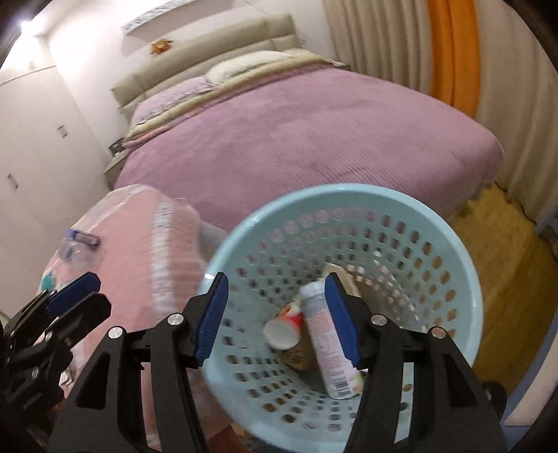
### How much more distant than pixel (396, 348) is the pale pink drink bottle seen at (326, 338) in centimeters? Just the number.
17.6

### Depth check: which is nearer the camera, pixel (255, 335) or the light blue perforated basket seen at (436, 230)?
light blue perforated basket seen at (436, 230)

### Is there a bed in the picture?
Yes, there is a bed in the background.

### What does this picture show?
A black gripper reaches toward a round, pale blue basket full of holes with a few items inside, in a bedroom with a bed behind it.

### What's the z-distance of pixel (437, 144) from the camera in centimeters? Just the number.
49.3

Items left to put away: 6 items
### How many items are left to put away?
There are 6 items left to put away.

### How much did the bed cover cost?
Can't tell from the photo.

